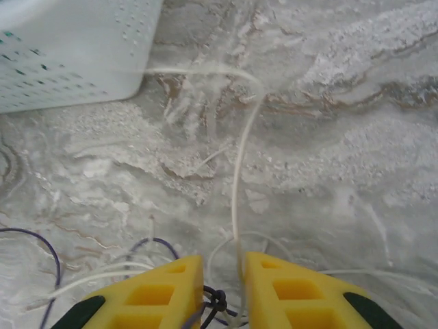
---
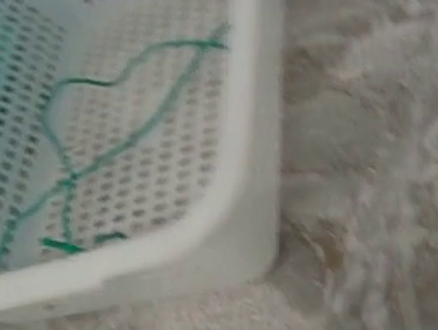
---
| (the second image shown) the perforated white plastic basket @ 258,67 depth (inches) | 10.2 |
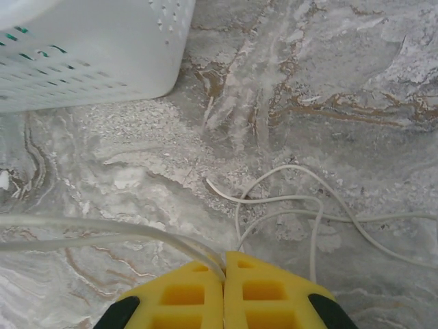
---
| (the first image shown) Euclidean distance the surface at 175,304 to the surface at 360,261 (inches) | 4.2 |
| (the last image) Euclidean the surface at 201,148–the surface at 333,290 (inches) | 4.0 |
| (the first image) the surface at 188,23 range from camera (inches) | 9.5 |
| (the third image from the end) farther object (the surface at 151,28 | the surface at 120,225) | surface at 151,28 |
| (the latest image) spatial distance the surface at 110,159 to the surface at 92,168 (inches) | 0.6 |
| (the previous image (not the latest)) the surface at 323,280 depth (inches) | 12.0 |
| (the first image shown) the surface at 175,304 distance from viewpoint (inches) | 2.4 |
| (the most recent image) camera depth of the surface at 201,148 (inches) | 6.5 |
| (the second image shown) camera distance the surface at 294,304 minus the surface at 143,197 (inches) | -3.6 |
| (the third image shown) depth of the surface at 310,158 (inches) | 5.5 |
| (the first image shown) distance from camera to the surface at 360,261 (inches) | 5.1 |
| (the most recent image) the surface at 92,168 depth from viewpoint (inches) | 7.6 |
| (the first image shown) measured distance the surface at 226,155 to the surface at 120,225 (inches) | 3.2 |
